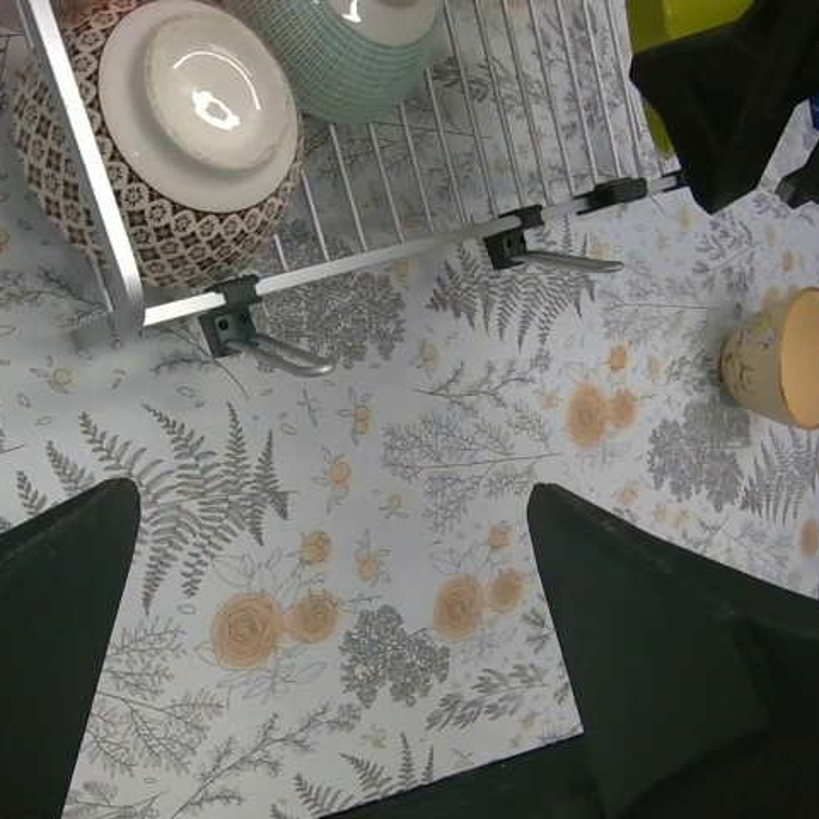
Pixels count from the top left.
To grab the dish rack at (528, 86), do I steer left or right?
Right
Along the gripper's pointing direction, how far is the fingertip plane from the dish rack?
Approximately 38.0 cm
Which of these is nearer to the robot's fingertips: the brown-patterned bowl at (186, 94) or the floral cloth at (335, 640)?
The brown-patterned bowl
